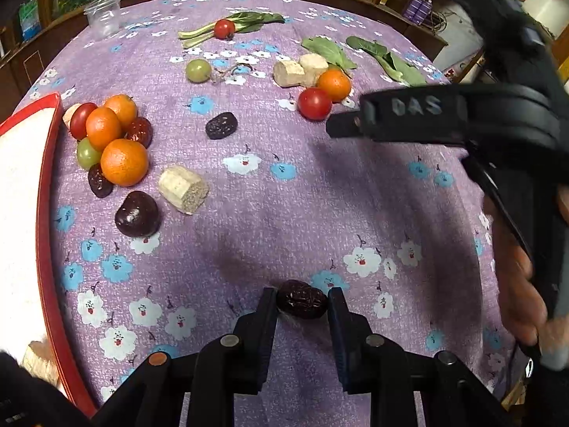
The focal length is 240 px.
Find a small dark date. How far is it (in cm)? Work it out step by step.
Pixel: (297, 298)
Edges: (294, 316), (309, 285)
Apparent size = sqrt((309 - 294)^2 + (316 - 285)^2) = 34 px
Actual size: about 1.9 cm
Distance = focal length * actual size / apparent size = 240 * 1.9 / 34 = 13.4 cm
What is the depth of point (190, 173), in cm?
13.7
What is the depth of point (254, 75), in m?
0.224
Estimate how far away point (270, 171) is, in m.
0.177
